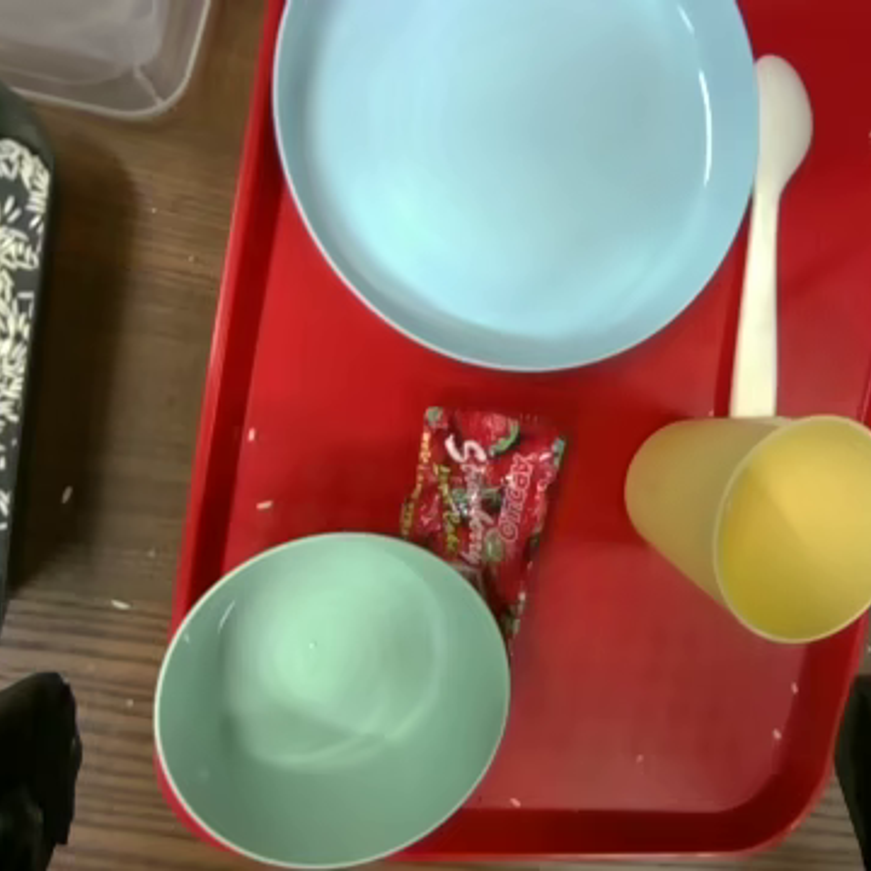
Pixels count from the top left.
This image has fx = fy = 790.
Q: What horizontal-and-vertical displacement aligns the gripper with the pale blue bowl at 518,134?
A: Right 0.021 m, up 0.045 m
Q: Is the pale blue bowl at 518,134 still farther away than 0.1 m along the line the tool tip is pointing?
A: Yep
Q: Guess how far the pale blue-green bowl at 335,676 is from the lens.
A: 0.308 m
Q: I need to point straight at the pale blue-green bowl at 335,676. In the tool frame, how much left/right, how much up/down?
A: Left 0.050 m, down 0.147 m
